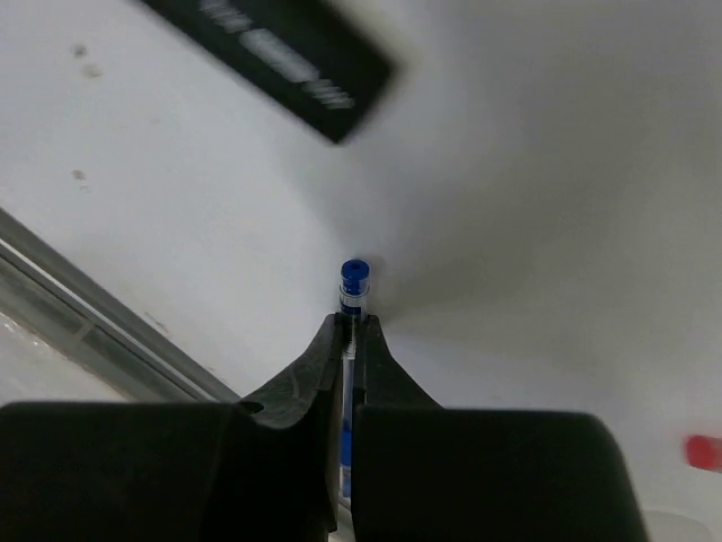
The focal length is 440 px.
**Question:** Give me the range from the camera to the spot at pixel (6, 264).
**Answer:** around 18.6 cm

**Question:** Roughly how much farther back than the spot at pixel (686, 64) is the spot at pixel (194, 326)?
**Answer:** around 9.6 cm

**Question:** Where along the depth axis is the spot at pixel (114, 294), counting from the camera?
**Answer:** around 17.9 cm

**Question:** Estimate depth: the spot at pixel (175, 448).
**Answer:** around 3.2 cm

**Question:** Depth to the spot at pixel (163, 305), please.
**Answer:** around 17.6 cm

